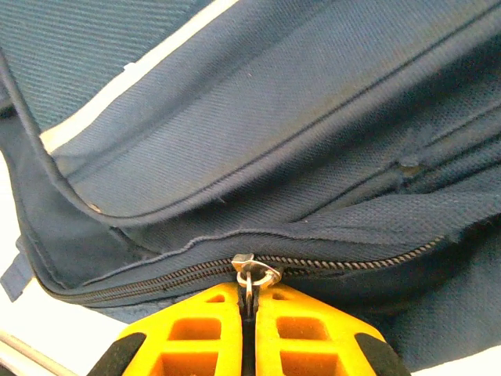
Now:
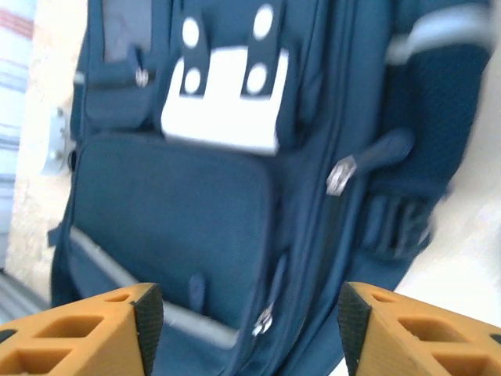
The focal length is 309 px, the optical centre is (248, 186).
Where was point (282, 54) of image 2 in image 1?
out of view
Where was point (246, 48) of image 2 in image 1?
out of view
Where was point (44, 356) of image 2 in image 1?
on the gripper
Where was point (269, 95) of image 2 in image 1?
out of view
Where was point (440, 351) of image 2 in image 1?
on the gripper
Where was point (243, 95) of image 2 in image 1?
out of view
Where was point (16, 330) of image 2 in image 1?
on the gripper
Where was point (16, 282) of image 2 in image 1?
out of view
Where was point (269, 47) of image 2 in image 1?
out of view
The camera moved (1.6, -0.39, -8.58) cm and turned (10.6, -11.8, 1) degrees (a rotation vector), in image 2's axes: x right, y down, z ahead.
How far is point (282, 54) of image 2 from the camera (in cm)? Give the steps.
Same point in image 1: out of view, so can't triangulate
Depth ≈ 17.7 cm
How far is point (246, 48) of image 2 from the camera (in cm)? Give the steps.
Same point in image 1: out of view, so can't triangulate
Depth ≈ 19.5 cm
